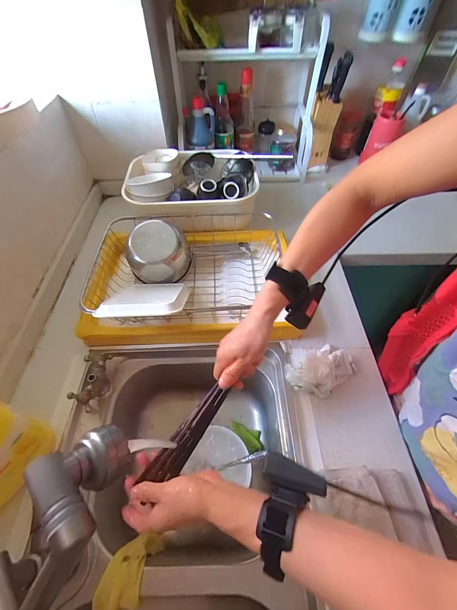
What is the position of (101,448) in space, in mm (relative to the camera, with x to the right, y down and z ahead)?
(-106, 120, 231)

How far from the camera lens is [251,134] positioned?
95.9 cm

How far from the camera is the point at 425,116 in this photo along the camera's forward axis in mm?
906

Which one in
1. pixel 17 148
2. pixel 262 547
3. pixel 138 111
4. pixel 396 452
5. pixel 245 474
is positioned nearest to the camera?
pixel 262 547

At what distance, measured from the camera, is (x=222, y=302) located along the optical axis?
60.2 centimetres

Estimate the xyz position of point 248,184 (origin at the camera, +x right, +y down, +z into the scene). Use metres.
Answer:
(0.052, -0.318, 0.726)

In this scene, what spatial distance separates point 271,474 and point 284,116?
41.63 inches

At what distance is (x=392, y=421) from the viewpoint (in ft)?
1.536

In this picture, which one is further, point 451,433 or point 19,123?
point 19,123

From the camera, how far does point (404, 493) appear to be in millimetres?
394

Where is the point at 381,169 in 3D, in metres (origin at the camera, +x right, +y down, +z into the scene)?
(0.183, -0.162, 0.331)

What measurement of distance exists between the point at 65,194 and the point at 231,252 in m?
0.468

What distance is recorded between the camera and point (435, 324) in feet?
1.155

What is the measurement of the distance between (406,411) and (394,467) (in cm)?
8.5

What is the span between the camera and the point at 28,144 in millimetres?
583

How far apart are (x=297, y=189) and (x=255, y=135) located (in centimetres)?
25.5

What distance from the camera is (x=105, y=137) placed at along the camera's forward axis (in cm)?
79.6

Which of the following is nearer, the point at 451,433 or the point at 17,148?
the point at 451,433

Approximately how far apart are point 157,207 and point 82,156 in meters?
0.377

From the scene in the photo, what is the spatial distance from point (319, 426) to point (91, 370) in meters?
0.410

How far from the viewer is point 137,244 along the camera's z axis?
0.564 meters

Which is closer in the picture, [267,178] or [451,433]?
[451,433]

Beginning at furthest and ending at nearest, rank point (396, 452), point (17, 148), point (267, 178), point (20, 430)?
1. point (267, 178)
2. point (17, 148)
3. point (396, 452)
4. point (20, 430)
